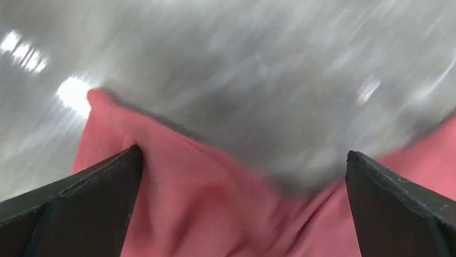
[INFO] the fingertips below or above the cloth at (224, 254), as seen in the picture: above
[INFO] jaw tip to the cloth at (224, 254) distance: 0.05 metres
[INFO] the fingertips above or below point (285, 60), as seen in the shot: below
